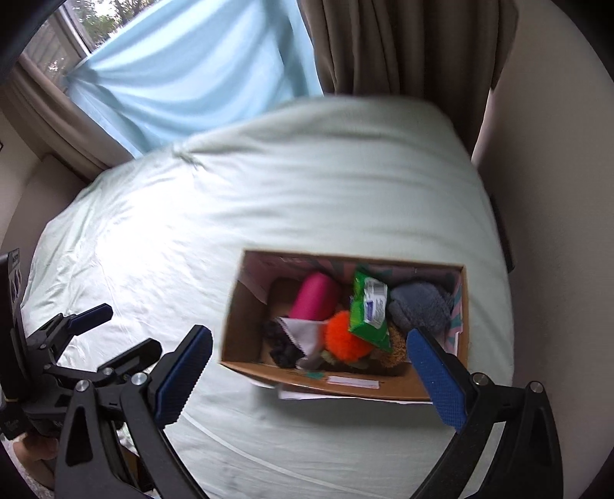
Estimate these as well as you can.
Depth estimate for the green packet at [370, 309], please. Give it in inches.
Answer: 10.8 inches
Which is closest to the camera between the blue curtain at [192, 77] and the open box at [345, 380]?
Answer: the open box
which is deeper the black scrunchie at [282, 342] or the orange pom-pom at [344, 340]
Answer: the black scrunchie
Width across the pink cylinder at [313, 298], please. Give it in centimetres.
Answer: 5.9 centimetres
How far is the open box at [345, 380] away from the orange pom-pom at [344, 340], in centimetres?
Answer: 5.5 centimetres
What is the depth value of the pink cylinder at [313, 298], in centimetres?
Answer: 32.0 centimetres
